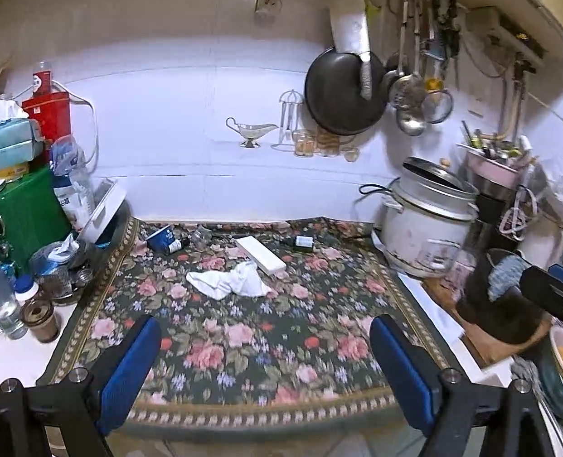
1. how about pixel column 51, row 229, is it farther than 300 mm from the camera
yes
2. What depth would a depth sensor at the camera report for pixel column 182, row 288? I need it in millimeters. No need to be exact. Number only.
552
3. Could you tell me how far apart pixel column 83, row 89 and pixel column 336, row 216 really are? I need it in millimeters. No need to be exact. Number only.
816
